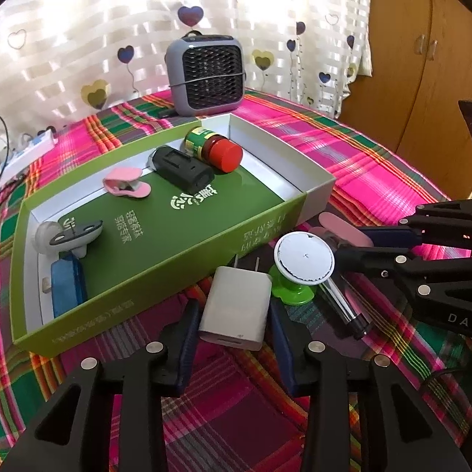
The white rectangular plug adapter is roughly 3.1 centimeters across.
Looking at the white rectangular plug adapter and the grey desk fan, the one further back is the grey desk fan.
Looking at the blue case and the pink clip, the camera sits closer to the blue case.
